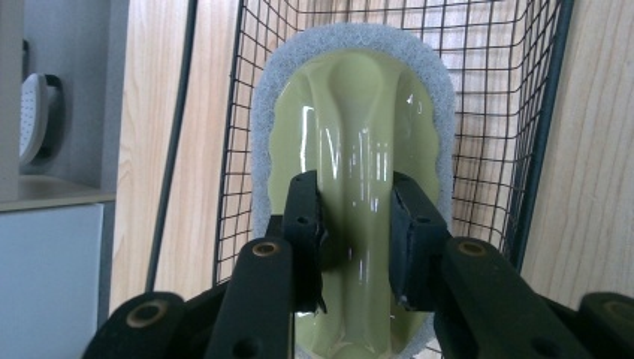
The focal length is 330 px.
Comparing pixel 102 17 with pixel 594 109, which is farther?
pixel 102 17

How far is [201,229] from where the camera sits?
0.302m

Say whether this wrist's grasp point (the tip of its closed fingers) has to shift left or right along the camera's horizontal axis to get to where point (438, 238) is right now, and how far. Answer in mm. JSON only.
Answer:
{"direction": "right", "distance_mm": 19}

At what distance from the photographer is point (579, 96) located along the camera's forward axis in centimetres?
17.2

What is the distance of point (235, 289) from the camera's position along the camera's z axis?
0.196ft

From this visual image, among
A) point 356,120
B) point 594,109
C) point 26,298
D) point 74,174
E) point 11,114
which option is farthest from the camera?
point 74,174

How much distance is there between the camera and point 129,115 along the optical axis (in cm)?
34.0

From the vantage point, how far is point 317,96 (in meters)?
0.090

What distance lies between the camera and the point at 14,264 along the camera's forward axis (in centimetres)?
100.8

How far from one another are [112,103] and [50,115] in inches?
18.58

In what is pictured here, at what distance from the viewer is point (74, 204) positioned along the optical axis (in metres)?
1.143

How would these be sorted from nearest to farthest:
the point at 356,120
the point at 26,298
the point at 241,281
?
1. the point at 241,281
2. the point at 356,120
3. the point at 26,298

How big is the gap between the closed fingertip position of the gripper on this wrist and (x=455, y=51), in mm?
141

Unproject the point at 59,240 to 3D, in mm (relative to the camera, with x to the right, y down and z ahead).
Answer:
(-887, 207, 1105)

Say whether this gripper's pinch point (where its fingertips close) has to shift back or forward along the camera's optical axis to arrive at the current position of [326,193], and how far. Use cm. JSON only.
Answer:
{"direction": "back", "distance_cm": 2.4}

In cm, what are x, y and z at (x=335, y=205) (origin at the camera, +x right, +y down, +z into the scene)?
(0.5, 0.7, 8.9)

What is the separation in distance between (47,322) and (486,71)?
1498mm

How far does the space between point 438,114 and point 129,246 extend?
0.355 metres

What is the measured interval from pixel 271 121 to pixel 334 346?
7.7 cm

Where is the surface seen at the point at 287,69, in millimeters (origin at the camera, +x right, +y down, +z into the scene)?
(-10, -39, 114)

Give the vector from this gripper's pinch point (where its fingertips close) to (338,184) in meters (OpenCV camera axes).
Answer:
(-0.004, -0.006, -0.025)

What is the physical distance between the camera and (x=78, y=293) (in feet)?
3.914

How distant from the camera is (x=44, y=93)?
138.3 centimetres

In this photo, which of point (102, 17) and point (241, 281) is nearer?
point (241, 281)

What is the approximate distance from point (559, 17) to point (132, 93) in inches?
14.11

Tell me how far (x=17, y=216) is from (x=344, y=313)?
1308 mm
